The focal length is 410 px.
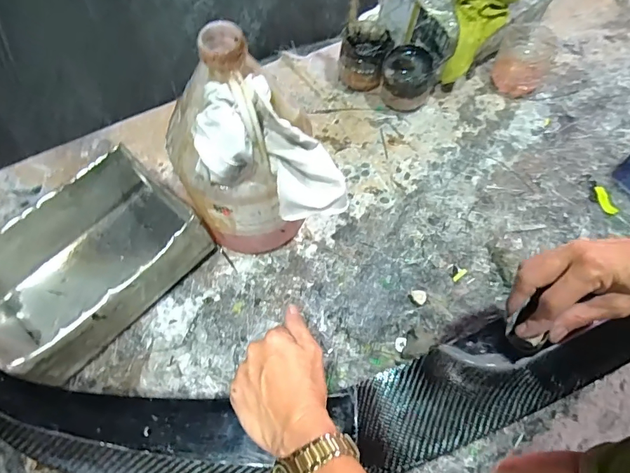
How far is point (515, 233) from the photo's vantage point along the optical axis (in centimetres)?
57.1

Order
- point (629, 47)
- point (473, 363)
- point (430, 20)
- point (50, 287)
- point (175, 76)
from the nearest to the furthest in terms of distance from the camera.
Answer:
point (473, 363) → point (50, 287) → point (430, 20) → point (629, 47) → point (175, 76)

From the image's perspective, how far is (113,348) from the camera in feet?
1.682

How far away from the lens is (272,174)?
0.400m

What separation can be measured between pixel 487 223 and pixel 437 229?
7.0 centimetres

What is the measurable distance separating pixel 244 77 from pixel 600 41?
0.731 meters

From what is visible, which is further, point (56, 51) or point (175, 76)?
point (175, 76)

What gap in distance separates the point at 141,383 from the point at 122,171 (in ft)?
0.926

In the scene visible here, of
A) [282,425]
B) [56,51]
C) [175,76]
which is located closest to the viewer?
[282,425]

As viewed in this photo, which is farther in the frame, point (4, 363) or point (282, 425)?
point (4, 363)

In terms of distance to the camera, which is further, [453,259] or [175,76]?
[175,76]

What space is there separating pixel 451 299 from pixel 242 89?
1.211ft

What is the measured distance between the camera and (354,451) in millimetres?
302

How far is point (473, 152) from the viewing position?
0.638 meters

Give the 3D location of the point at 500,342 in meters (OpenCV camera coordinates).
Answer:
(0.180, 0.103, 0.394)

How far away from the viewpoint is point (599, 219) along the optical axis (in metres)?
0.574

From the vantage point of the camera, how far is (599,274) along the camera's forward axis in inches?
12.56

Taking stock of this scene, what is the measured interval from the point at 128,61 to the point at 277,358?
114.4cm

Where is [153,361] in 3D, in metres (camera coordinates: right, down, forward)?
(-0.200, 0.155, 0.503)

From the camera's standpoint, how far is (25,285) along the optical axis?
0.540 meters

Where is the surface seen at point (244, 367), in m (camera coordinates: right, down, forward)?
(-0.064, 0.119, 0.369)

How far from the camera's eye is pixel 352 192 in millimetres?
617

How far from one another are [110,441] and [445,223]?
1.560ft
